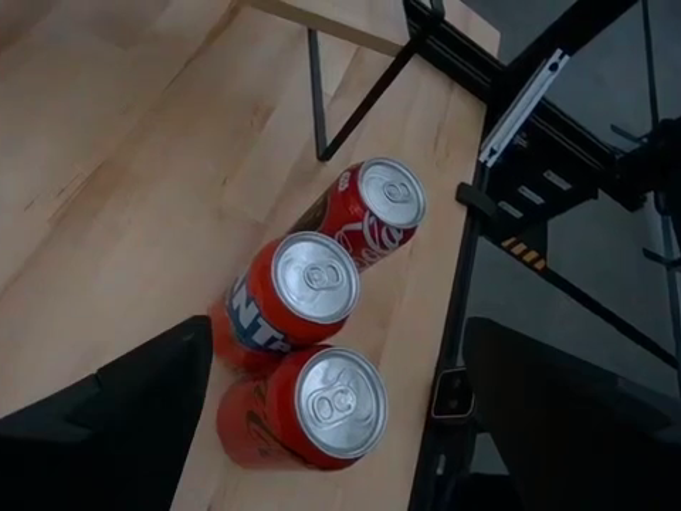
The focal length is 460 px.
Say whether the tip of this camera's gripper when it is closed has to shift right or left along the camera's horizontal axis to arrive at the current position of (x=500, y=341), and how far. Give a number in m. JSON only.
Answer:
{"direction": "right", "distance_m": 0.031}

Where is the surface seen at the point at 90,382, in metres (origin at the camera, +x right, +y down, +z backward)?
(-0.039, 0.020, -0.068)

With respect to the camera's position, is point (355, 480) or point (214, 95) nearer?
point (355, 480)

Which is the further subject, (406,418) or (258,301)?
(406,418)

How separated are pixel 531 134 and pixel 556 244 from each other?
1626 millimetres

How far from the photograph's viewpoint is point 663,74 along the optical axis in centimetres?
344.8

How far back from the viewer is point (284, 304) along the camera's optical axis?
23.9 centimetres

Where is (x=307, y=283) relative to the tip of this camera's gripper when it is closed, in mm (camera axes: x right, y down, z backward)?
(-19, -5, -141)

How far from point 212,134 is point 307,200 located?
10.5cm

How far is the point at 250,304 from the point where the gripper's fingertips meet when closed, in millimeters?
152

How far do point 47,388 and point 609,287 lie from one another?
2389 mm

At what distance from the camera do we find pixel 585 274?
7.044 feet

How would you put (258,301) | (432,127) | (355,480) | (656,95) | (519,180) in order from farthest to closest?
1. (656,95)
2. (519,180)
3. (432,127)
4. (355,480)
5. (258,301)

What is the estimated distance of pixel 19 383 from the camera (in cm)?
26.3

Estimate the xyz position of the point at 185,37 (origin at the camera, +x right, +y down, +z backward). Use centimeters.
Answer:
(-15.1, -21.1, -43.4)

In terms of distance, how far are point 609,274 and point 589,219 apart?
0.29m

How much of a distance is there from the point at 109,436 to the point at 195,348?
3.2 centimetres

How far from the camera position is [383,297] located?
43.0 cm

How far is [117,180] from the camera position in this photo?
1.129 ft

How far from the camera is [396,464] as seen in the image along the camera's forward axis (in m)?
0.37

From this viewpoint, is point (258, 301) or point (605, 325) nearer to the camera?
point (258, 301)

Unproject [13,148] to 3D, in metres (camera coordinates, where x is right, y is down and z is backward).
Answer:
(-0.239, -0.079, -0.314)

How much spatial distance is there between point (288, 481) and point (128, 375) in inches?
11.46

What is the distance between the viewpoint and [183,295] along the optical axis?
33.6 centimetres

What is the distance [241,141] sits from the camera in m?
0.42

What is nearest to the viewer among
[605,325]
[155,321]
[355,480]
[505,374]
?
[505,374]

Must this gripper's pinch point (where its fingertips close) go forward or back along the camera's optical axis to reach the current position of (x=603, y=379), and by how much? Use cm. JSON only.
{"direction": "back", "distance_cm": 3.4}
